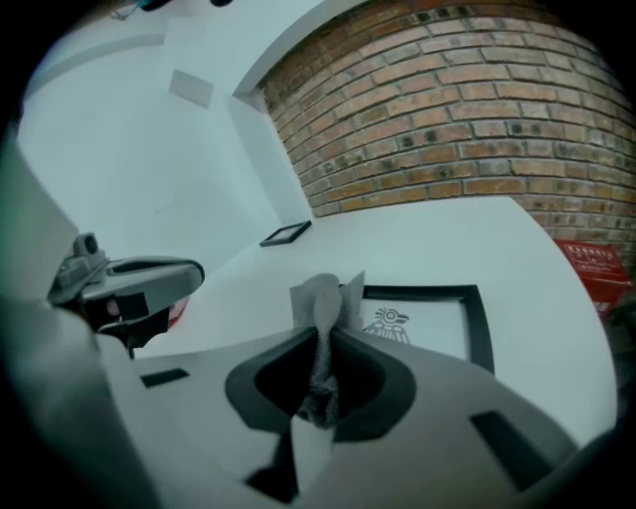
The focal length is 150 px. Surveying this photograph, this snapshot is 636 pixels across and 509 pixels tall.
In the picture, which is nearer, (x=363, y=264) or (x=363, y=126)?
(x=363, y=264)

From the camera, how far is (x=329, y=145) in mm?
522

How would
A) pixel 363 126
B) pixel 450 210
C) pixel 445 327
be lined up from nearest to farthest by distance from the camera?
pixel 445 327, pixel 450 210, pixel 363 126

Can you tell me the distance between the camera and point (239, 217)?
1.948 ft

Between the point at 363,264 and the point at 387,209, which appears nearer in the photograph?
the point at 363,264

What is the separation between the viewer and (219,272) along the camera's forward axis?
44.2 cm

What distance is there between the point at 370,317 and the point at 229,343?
181 mm

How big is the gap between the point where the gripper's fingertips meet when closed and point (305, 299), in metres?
0.021

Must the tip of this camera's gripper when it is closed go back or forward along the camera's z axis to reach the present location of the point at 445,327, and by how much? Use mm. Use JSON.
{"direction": "back", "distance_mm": 21}

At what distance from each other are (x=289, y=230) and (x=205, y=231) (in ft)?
1.209

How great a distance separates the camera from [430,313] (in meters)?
0.100

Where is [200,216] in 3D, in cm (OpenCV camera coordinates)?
(-50.2, -15.3, 49.6)

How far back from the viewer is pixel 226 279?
36.0cm

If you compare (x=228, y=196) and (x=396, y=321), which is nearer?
(x=396, y=321)

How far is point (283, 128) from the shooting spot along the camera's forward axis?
56.3 cm

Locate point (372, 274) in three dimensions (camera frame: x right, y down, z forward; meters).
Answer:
(0.059, 0.026, 0.178)

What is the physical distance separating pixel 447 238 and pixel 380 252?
0.099 m

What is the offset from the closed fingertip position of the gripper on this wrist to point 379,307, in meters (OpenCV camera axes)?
(0.056, -0.005, 0.020)

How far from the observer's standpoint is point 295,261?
0.948 ft

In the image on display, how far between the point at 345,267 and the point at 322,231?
0.617 feet

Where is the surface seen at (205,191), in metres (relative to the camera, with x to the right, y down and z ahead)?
(-0.496, -0.262, 0.502)

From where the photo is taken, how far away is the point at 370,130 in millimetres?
418

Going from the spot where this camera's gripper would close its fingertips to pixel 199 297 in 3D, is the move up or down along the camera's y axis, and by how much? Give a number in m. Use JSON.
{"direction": "down", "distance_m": 0.067}

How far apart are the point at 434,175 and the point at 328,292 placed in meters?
0.542

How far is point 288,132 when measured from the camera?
566mm

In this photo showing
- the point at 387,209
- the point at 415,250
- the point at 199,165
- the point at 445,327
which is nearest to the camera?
the point at 445,327

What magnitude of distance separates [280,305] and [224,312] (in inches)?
5.06
